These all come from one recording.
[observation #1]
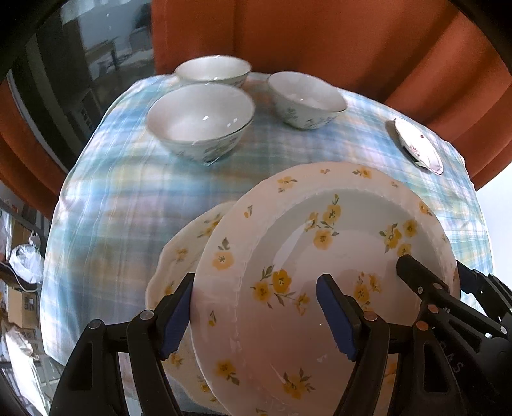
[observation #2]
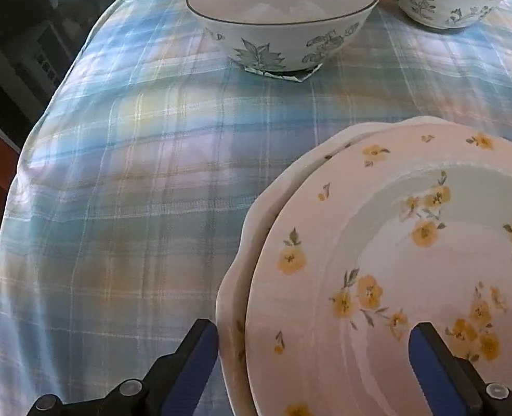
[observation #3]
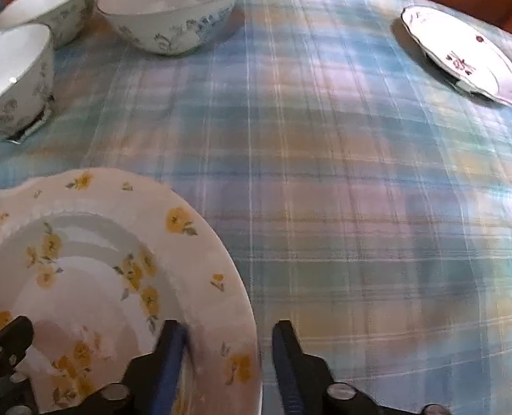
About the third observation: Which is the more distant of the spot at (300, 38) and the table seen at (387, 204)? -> Looks like the spot at (300, 38).
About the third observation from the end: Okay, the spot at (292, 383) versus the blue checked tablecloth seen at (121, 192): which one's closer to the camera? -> It's the spot at (292, 383).
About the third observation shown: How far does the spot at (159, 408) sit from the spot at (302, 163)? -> ~187 millimetres
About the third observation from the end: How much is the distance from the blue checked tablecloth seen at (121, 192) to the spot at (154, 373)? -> ~233 millimetres
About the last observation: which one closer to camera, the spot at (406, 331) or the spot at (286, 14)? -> It looks like the spot at (406, 331) is nearer.
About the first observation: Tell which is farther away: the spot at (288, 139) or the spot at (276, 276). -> Farther: the spot at (288, 139)
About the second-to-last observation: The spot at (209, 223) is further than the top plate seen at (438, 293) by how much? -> Roughly 48 millimetres farther from the camera.
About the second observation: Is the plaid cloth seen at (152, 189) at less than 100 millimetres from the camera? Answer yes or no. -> No.
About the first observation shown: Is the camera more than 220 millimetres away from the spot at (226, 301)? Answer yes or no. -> No.
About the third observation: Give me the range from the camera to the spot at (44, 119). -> Roughly 240 millimetres from the viewpoint.
